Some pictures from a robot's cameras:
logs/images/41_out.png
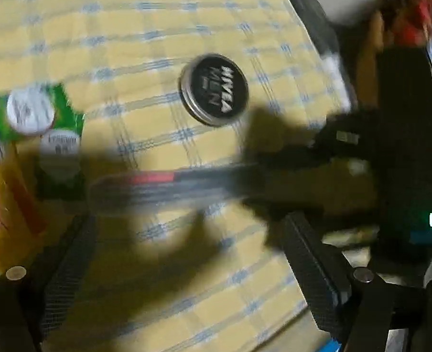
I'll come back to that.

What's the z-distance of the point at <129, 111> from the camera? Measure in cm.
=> 19.8 cm.
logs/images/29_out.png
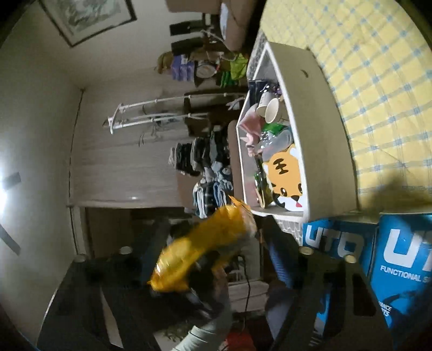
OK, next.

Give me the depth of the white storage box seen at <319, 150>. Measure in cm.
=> 20.1 cm.
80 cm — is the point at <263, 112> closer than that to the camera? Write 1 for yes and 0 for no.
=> 1
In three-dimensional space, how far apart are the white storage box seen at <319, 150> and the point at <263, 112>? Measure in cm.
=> 19.0 cm.
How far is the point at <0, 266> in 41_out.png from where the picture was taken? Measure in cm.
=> 13.6 cm.
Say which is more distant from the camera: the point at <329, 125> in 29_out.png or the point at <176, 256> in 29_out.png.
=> The point at <329, 125> in 29_out.png.
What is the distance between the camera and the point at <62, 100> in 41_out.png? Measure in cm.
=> 16.9 cm.
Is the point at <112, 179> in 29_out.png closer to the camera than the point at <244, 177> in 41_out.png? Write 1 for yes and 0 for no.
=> 0
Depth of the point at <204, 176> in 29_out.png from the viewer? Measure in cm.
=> 157.3 cm.
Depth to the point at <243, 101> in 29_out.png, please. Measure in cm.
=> 146.0 cm.
